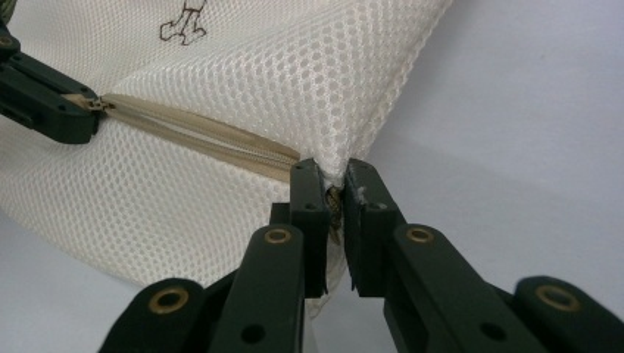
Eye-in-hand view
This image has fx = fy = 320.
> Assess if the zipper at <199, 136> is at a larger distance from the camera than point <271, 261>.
yes
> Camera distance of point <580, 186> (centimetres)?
13.4 centimetres from the camera.
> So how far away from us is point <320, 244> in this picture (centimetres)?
Close to 7.7 centimetres.
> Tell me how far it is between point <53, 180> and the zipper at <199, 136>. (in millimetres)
About 97 millimetres, straight-line.
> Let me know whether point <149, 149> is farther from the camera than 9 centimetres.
yes
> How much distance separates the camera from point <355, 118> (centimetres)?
The depth is 10.7 centimetres.
